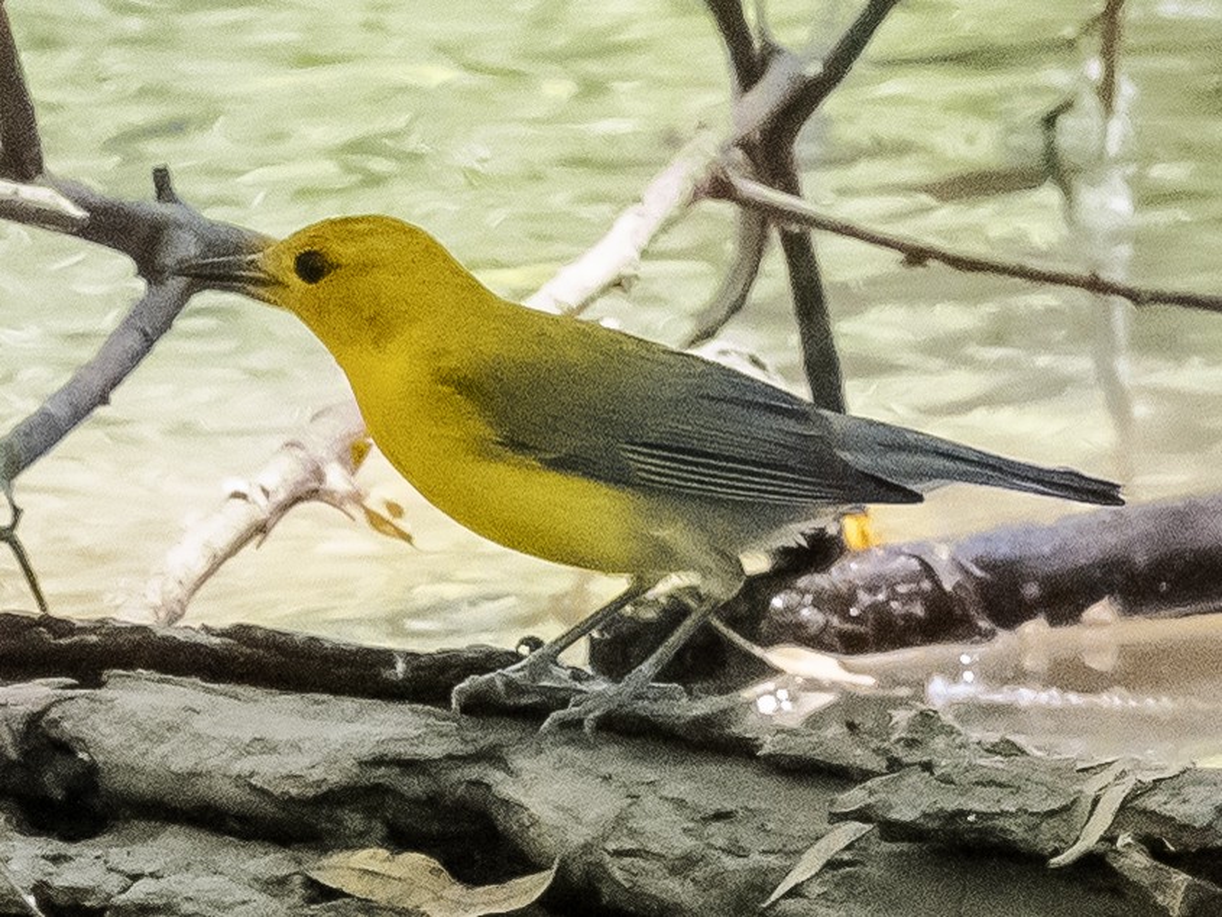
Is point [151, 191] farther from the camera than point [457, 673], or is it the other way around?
point [151, 191]
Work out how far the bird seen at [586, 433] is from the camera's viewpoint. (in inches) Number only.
12.6
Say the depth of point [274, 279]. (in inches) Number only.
12.9
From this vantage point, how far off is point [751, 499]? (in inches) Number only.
12.7
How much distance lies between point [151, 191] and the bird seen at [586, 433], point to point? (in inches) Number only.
4.4
